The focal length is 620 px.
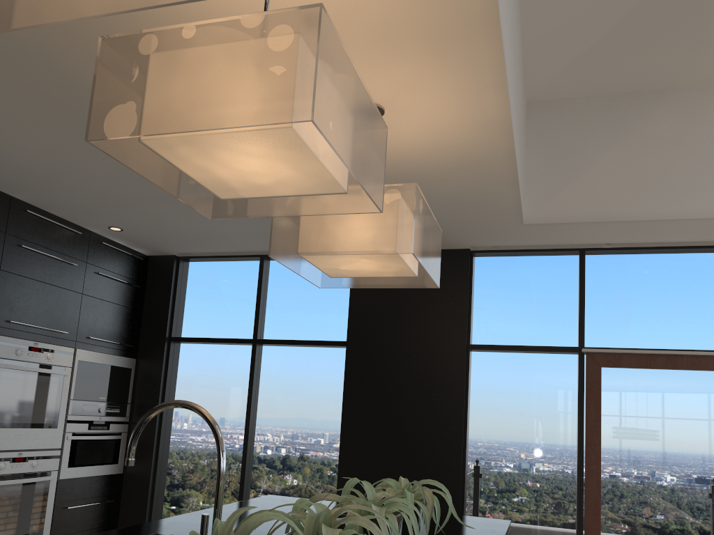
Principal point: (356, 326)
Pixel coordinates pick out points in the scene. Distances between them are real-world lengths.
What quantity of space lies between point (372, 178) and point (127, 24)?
3.70 ft

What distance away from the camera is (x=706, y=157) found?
3.58 m

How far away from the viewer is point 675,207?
3.59 m

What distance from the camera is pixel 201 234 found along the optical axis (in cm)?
451

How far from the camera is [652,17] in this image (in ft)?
10.8

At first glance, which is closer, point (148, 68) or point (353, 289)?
point (148, 68)

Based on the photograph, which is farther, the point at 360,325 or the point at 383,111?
the point at 360,325

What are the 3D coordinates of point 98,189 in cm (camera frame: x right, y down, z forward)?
(-156, -82, 371)

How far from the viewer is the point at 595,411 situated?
4018mm

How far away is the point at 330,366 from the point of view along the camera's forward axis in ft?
15.4

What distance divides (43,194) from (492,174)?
274 centimetres

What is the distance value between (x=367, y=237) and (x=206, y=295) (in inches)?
127

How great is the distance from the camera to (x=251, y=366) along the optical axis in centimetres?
484

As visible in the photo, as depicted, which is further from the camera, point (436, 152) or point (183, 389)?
point (183, 389)

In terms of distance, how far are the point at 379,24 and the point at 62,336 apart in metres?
3.32

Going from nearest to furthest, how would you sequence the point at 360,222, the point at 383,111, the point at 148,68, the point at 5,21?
the point at 5,21
the point at 148,68
the point at 360,222
the point at 383,111

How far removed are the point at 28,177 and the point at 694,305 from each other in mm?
4209

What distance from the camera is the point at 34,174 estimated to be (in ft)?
11.5

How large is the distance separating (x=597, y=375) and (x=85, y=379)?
3.62 metres

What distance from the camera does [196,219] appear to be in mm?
4149

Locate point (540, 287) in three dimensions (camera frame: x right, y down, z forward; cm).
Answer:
(129, -28, 434)

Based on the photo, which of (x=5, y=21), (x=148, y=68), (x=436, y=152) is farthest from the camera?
(x=436, y=152)

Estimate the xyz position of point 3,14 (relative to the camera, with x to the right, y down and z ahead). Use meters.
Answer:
(-0.56, -0.50, 0.98)
